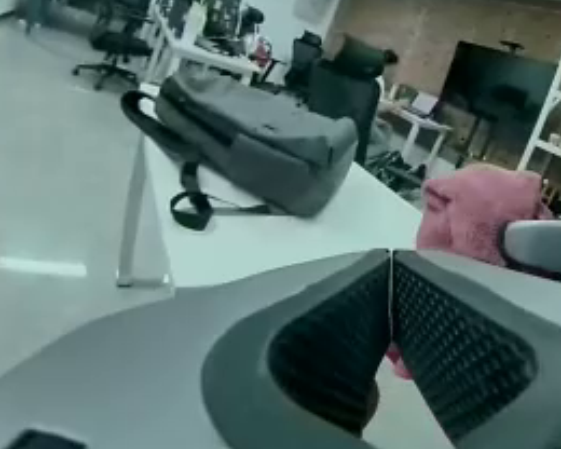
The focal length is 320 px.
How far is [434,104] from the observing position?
3.268 meters

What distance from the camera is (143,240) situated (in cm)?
166.0

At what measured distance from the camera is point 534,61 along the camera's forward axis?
6.933ft

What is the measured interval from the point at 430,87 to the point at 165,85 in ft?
12.781

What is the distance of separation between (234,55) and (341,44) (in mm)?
1258

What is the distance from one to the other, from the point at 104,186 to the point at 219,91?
4.874 ft

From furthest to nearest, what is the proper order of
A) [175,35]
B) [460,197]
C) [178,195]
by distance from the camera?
[175,35]
[178,195]
[460,197]

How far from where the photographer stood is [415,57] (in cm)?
378.3

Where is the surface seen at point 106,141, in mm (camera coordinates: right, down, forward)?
(-1239, -496, 2298)

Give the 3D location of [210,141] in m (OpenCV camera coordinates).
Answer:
(-0.138, -0.151, 0.636)

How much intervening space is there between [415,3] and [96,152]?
4.446 meters

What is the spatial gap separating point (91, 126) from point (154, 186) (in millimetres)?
2241

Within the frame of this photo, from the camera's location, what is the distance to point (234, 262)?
49.0 cm

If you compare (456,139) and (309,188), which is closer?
(309,188)

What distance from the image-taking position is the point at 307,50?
406.0cm

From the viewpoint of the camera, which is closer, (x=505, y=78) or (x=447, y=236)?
(x=447, y=236)

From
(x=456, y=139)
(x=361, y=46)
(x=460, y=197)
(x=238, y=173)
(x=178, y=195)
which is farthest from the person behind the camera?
(x=456, y=139)

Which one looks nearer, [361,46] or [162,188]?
[162,188]

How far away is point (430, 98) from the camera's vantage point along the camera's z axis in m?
3.349

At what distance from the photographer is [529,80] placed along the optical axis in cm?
220.1

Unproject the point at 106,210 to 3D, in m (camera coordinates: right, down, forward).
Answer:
(-0.898, -0.028, 1.769)

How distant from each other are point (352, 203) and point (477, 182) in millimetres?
587

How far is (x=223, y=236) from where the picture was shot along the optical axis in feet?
1.741
